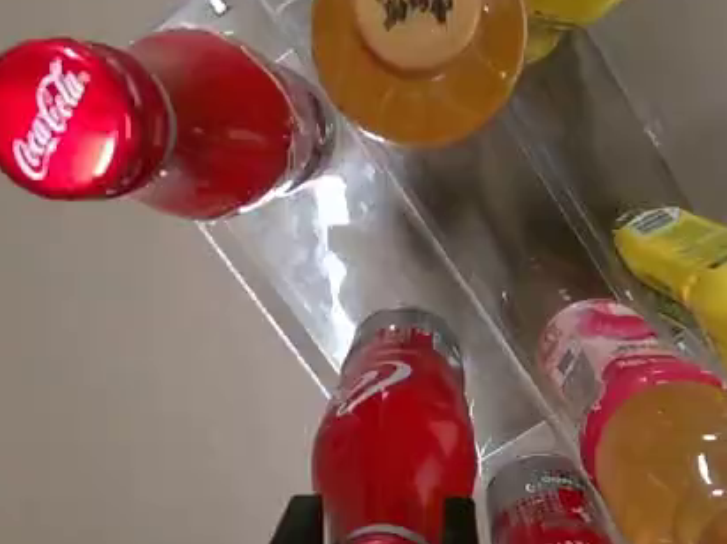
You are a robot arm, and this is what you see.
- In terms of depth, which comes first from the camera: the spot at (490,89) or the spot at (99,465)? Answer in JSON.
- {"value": "spot at (490,89)"}
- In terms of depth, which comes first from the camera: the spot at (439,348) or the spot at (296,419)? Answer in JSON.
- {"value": "spot at (439,348)"}
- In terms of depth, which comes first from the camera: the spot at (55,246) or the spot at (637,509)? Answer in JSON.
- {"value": "spot at (637,509)"}
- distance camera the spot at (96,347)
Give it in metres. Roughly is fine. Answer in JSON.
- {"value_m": 0.49}
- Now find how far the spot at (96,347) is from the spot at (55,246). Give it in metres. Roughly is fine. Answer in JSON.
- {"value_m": 0.07}
